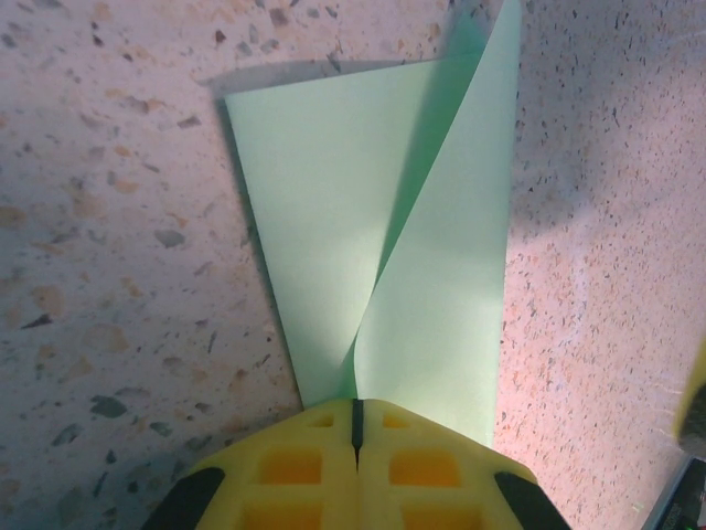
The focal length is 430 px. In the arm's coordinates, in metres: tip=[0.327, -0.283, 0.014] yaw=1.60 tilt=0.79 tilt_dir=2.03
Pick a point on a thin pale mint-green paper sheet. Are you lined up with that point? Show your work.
Thin pale mint-green paper sheet: at (376, 171)
Where the gripper would land if it went straight down: (347, 415)
Offset right in the picture ≈ 0.008 m
Offset up in the picture ≈ 0.053 m
Picture right, in the arm's axes = (cos(yaw), sin(yaw)) = (cos(1.60), sin(1.60)) = (-0.029, 1.000)
Picture up, in the arm's axes = (-sin(yaw), cos(yaw)) = (-1.000, -0.029)
Move = offset right × picture right + offset up × picture up = 0.008 × (-0.029, 1.000) + 0.053 × (-1.000, -0.029) = (-0.053, 0.006) m
Target = tip + move = (0.327, -0.283) + (-0.053, 0.006) = (0.274, -0.277) m
Distance to move = √((-0.053)² + 0.006²) = 0.053 m
Lined up (within 0.02 m)? 0.053 ≥ 0.02, so no
